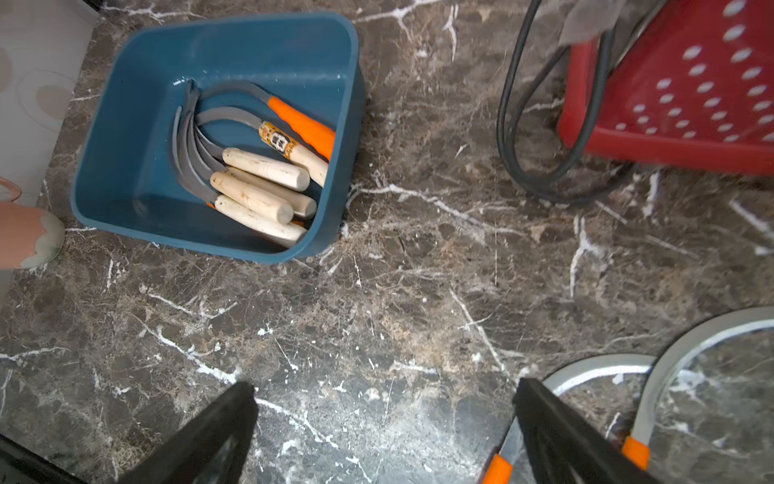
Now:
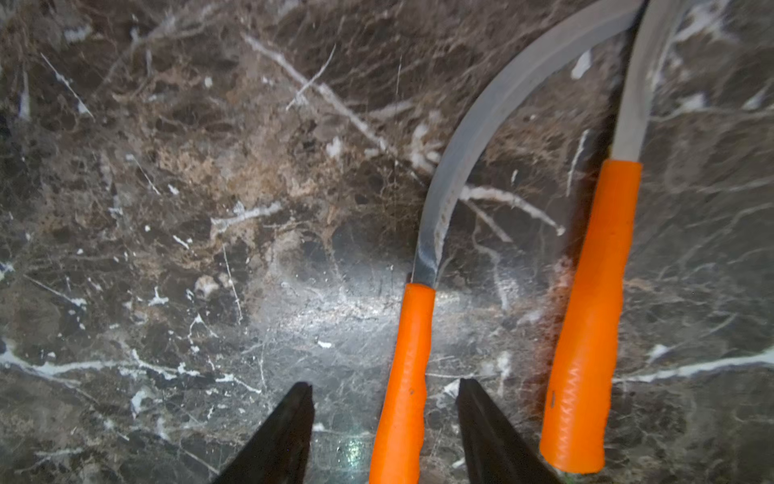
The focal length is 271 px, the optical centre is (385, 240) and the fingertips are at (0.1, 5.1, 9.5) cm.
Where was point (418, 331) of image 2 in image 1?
out of view
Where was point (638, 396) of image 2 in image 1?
out of view
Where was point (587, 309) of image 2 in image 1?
out of view
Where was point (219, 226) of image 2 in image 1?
[396, 366]
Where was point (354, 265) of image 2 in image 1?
[465, 425]
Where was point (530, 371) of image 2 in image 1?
out of view
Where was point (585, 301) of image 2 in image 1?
out of view
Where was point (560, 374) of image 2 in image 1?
out of view
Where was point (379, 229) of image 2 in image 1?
[487, 411]
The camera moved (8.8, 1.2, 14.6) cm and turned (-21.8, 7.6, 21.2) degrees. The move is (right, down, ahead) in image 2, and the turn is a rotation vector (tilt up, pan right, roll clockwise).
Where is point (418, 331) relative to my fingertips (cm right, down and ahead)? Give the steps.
In image 1: out of view, so can't triangulate
Depth by eye ≈ 14.0 cm
Right of the camera ≈ 1.7 cm
Down from the camera ≈ 4.4 cm
From the fingertips = (right, down, depth) - fingertips = (1.7, 4.4, 14.0) - (0.1, 5.1, 9.5) = (1.6, -0.7, 4.5) cm
Would closing now pinch that exact spot? no
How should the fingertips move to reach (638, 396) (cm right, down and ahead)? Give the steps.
In image 1: out of view, so can't triangulate
Depth by eye ≈ 14.9 cm
Right of the camera ≈ 13.9 cm
Down from the camera ≈ 8.0 cm
From the fingertips = (right, down, depth) - fingertips = (13.9, 8.0, 14.9) - (0.1, 5.1, 9.5) = (13.8, 2.9, 5.4) cm
Would closing now pinch that exact spot? no
